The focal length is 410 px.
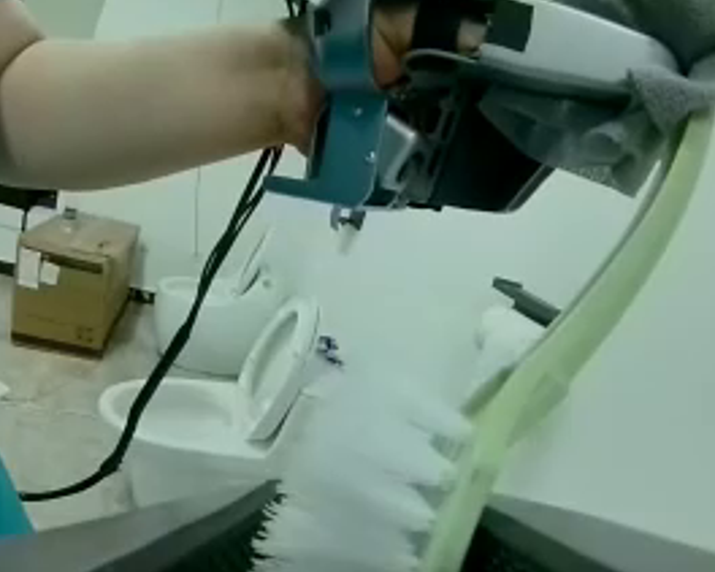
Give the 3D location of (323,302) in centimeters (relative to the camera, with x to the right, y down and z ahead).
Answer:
(-16.2, 7.7, 192.0)

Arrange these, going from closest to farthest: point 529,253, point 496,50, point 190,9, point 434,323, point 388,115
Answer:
point 496,50 → point 388,115 → point 529,253 → point 434,323 → point 190,9

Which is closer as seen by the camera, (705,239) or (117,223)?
(705,239)

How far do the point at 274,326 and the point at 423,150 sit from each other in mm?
1188

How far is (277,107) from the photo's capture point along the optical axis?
7.86 inches

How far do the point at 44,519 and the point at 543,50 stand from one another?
61.29 inches

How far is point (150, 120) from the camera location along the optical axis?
199 mm

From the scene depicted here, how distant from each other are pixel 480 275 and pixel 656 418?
0.555 metres

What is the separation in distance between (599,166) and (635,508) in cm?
69.1

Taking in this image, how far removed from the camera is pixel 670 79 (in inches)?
4.43

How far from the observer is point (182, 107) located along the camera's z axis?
0.647 ft

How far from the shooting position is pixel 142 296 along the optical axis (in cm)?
260.2

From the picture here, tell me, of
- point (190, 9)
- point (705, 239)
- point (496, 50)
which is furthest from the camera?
point (190, 9)

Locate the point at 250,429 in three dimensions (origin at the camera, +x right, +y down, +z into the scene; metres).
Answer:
(-0.323, 0.433, 1.171)

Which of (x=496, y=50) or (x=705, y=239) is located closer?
(x=496, y=50)

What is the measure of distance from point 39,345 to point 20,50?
2.127 metres

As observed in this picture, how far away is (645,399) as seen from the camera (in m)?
0.590

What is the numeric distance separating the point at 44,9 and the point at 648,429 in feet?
11.470

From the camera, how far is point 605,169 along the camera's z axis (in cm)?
15.5

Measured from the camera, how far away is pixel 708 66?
114 millimetres

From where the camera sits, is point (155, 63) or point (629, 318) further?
point (629, 318)

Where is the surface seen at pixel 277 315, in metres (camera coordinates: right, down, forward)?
(-0.269, 0.100, 1.349)

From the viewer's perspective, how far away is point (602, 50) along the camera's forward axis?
12.6cm
